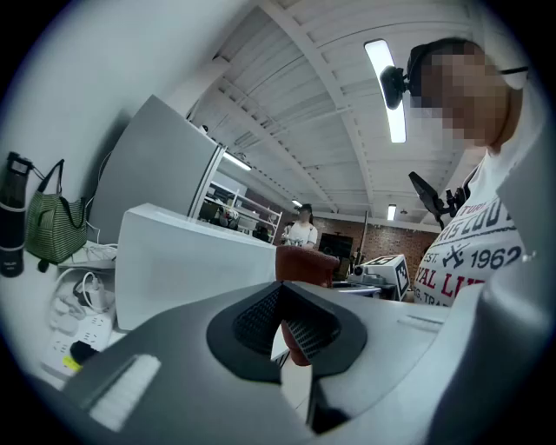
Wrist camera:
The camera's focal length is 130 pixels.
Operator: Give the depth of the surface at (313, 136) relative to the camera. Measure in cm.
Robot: Approx. 214.3 cm
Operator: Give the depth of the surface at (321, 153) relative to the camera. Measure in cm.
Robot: Approx. 251.5 cm
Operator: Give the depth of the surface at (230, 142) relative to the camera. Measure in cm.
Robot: Approx. 294.3 cm
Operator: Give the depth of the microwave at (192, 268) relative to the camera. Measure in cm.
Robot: Approx. 23.6 cm
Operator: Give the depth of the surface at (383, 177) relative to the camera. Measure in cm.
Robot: Approx. 243.9 cm
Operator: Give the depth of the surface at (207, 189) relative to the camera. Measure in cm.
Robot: Approx. 74.1 cm
